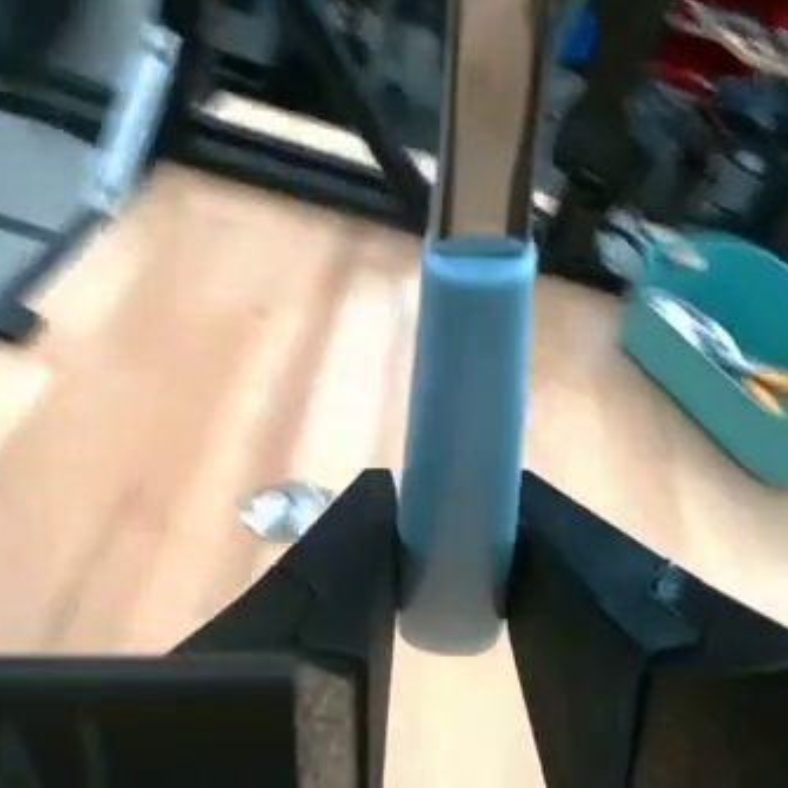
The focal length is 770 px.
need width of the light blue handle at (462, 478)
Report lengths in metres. 0.012
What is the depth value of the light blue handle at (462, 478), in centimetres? 7.9
